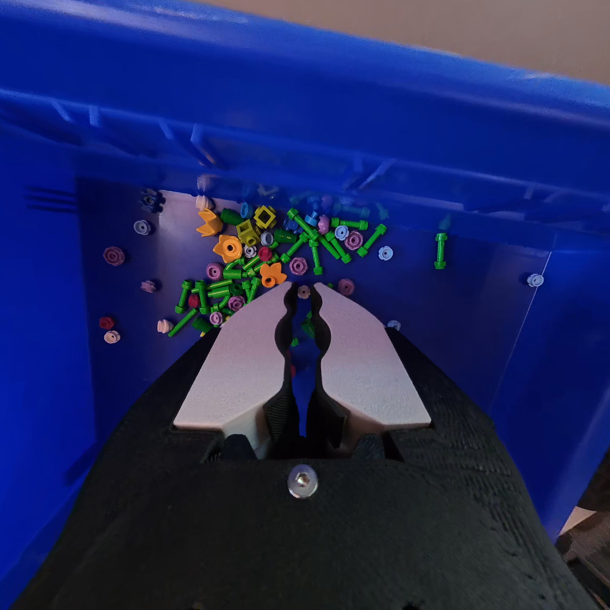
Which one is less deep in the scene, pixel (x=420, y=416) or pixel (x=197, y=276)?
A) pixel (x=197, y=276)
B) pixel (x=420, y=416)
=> B) pixel (x=420, y=416)
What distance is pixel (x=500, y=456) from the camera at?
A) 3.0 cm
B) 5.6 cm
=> B) 5.6 cm
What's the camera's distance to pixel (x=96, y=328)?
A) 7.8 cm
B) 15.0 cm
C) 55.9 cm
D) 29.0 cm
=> B) 15.0 cm
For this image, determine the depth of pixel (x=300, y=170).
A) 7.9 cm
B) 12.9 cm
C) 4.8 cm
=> A) 7.9 cm
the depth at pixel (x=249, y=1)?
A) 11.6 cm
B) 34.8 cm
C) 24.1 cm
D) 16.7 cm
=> A) 11.6 cm
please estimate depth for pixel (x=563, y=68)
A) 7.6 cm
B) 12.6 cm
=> B) 12.6 cm
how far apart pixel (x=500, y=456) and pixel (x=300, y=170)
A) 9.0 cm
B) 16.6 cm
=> A) 9.0 cm
